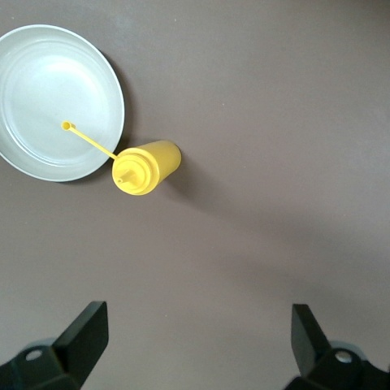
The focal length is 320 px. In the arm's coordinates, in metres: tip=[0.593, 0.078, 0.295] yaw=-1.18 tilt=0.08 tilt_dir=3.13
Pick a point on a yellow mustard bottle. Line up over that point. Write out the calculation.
Yellow mustard bottle: at (146, 166)
Spot straight below the gripper: (220, 198)
Offset right in the picture ~ -0.067 m
Offset up in the picture ~ 0.061 m
Picture right, in the arm's axes = (cos(yaw), sin(yaw)) = (cos(-1.18), sin(-1.18)) = (0.381, -0.925)
Picture up, in the arm's axes = (-sin(yaw), cos(yaw)) = (0.925, 0.381)
Move = offset right * picture right + offset up * picture up = -0.067 * (0.381, -0.925) + 0.061 * (0.925, 0.381) = (0.031, 0.085) m
Goal = tip + move = (0.593, 0.078) + (0.031, 0.085) = (0.624, 0.163) m
Length of the move = sqrt(0.031**2 + 0.085**2) = 0.090 m
Lined up before the move (within 0.02 m)? 0.090 >= 0.02, so no
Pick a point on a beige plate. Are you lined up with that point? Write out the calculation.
Beige plate: at (46, 102)
Spot straight below the gripper: (220, 198)
Offset right in the picture ~ -0.237 m
Offset up in the picture ~ 0.138 m
Picture right, in the arm's axes = (cos(yaw), sin(yaw)) = (cos(-1.18), sin(-1.18)) = (0.381, -0.925)
Picture up, in the arm's axes = (-sin(yaw), cos(yaw)) = (0.925, 0.381)
Move = offset right * picture right + offset up * picture up = -0.237 * (0.381, -0.925) + 0.138 * (0.925, 0.381) = (0.037, 0.272) m
Goal = tip + move = (0.593, 0.078) + (0.037, 0.272) = (0.630, 0.350) m
Length of the move = sqrt(0.037**2 + 0.272**2) = 0.275 m
Lined up (within 0.02 m)? 0.275 >= 0.02, so no
